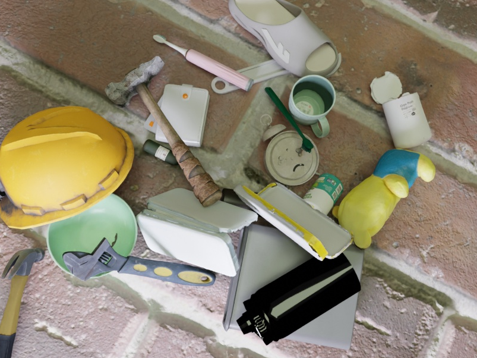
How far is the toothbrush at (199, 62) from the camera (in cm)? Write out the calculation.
Edges: (153, 36), (250, 86)
Real size parallel to the image plane: about 21.8 cm
Size in pixels = sqrt((250 - 153)^2 + (86 - 36)^2) = 109 px
Focal length: about 550 px
Distance = focal length * real size / size in pixels = 550 * 21.8 / 109 = 110.0 cm
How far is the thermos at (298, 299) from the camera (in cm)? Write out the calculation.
Edges: (241, 331), (351, 265)
Real size parallel to the image plane: about 20.9 cm
Size in pixels = sqrt((351 - 241)^2 + (331 - 265)^2) = 128 px
Distance = focal length * real size / size in pixels = 550 * 20.9 / 128 = 89.8 cm
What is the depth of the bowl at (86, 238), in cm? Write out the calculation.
Edges: (52, 258), (135, 217)
Real size parallel to the image plane: about 16.5 cm
Size in pixels = sqrt((135 - 52)^2 + (258 - 217)^2) = 93 px
Distance = focal length * real size / size in pixels = 550 * 16.5 / 93 = 97.6 cm
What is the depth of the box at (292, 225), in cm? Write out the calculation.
Edges: (243, 185), (337, 256)
Real size parallel to the image plane: about 20.1 cm
Size in pixels = sqrt((337 - 243)^2 + (256 - 185)^2) = 118 px
Distance = focal length * real size / size in pixels = 550 * 20.1 / 118 = 93.7 cm
